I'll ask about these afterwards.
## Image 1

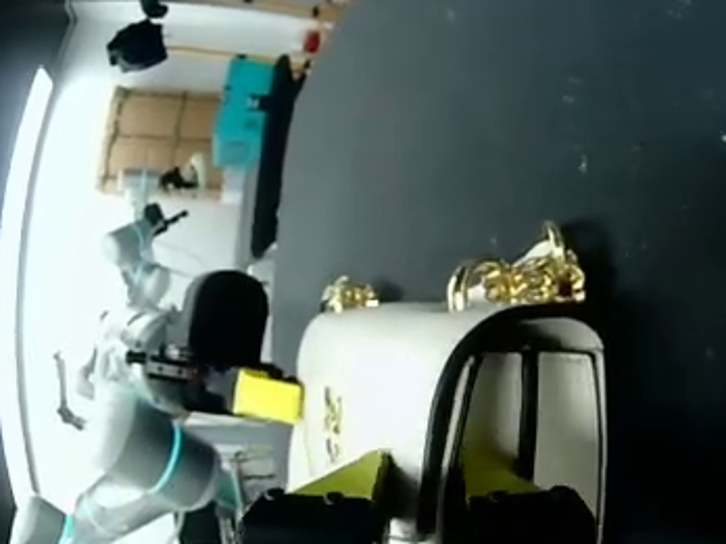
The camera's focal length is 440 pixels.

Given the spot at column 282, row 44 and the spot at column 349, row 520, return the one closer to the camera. the spot at column 349, row 520
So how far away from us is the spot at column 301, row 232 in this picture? around 55.0 centimeters
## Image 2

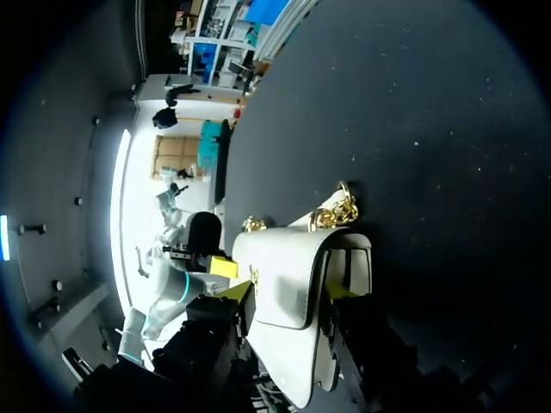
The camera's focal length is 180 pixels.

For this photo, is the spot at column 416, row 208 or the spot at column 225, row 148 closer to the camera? the spot at column 416, row 208
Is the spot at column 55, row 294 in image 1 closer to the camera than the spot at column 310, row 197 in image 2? no
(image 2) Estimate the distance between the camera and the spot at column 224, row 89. around 273.4 centimeters
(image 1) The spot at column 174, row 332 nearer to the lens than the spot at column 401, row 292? no
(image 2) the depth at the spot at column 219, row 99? around 274.3 centimeters
